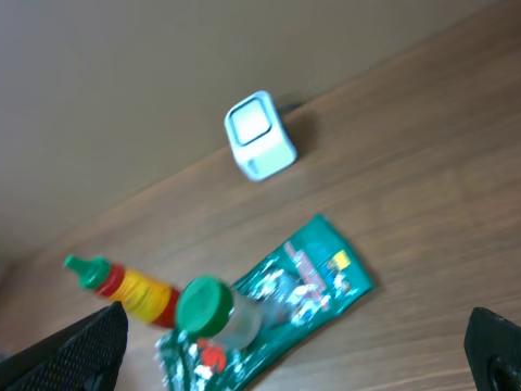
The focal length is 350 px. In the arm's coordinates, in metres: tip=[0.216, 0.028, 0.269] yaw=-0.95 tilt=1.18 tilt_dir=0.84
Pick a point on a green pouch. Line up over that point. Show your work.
Green pouch: at (315, 259)
Where the gripper would land: below the image
Offset right in the image ≈ -0.115 m
Offset up in the image ≈ 0.183 m
Image right, in the arm's axes = (cos(yaw), sin(yaw)) = (cos(-0.95), sin(-0.95)) = (0.582, -0.813)
Image up, in the arm's axes = (-sin(yaw), cos(yaw)) = (0.813, 0.582)
Move = offset right × image right + offset up × image up = -0.115 × (0.582, -0.813) + 0.183 × (0.813, 0.582) = (0.082, 0.200) m
Target = tip + move = (0.216, 0.028) + (0.082, 0.200) = (0.298, 0.228) m
Length of the move = √(0.082² + 0.200²) = 0.216 m
Already lined up (within 0.02 m)? 0.216 ≥ 0.02, so no
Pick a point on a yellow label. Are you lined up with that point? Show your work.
Yellow label: at (143, 293)
Where the gripper would land: below the image
Offset right in the image ≈ -0.331 m
Offset up in the image ≈ 0.157 m
Image right, in the arm's axes = (cos(yaw), sin(yaw)) = (cos(-0.95), sin(-0.95)) = (0.582, -0.813)
Image up, in the arm's axes = (-sin(yaw), cos(yaw)) = (0.813, 0.582)
Move = offset right × image right + offset up × image up = -0.331 × (0.582, -0.813) + 0.157 × (0.813, 0.582) = (-0.065, 0.360) m
Target = tip + move = (0.216, 0.028) + (-0.065, 0.360) = (0.151, 0.388) m
Length of the move = √((-0.065)² + 0.360²) = 0.366 m
Lined up (within 0.02 m)? 0.366 ≥ 0.02, so no
